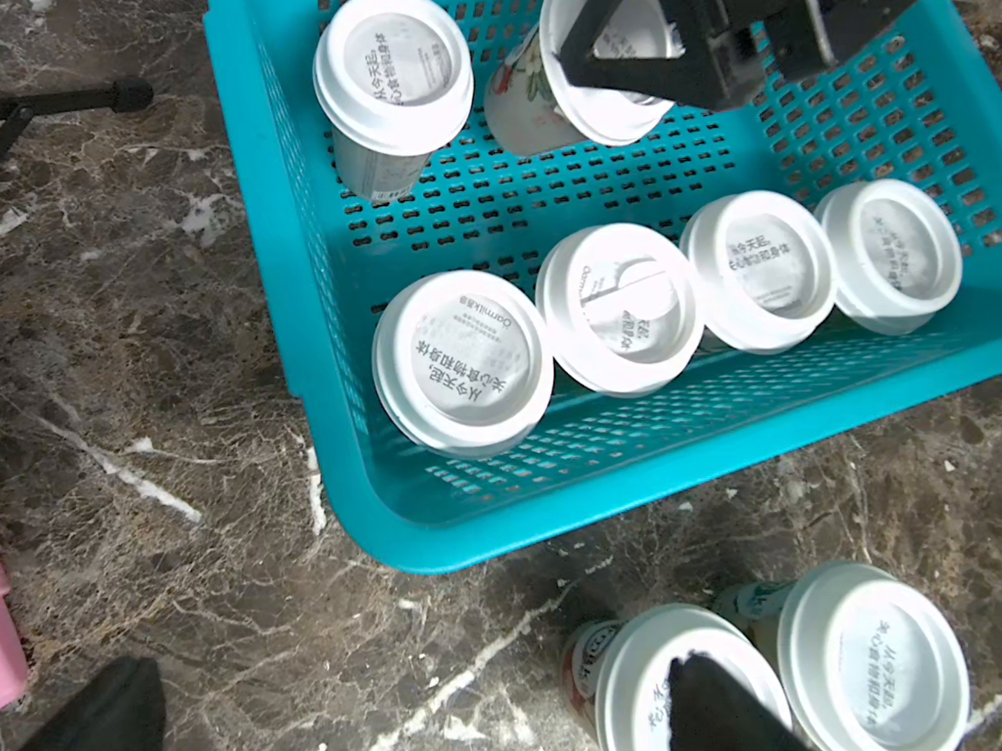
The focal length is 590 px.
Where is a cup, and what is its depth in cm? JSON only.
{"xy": [390, 59], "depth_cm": 25.7}
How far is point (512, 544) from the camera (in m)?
0.183
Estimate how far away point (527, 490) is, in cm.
19.5
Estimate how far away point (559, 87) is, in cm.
24.2
